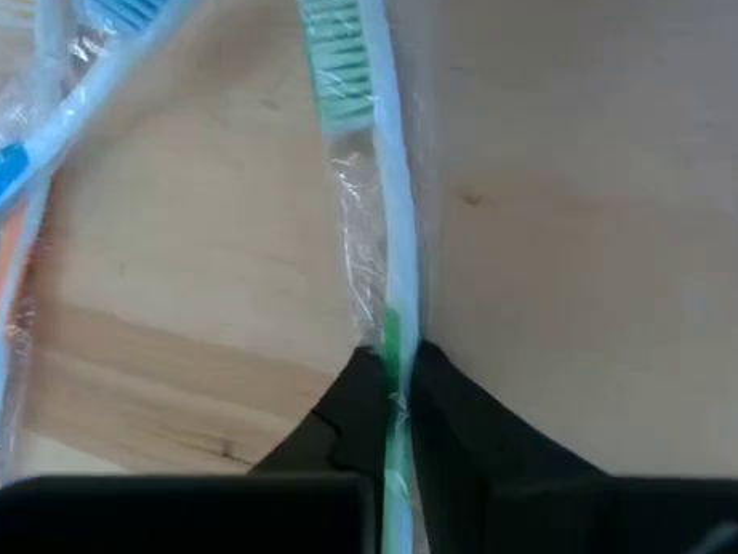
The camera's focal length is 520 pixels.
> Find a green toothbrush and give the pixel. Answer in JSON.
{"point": [397, 199]}
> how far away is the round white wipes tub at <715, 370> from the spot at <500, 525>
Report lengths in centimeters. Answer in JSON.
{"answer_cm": null}
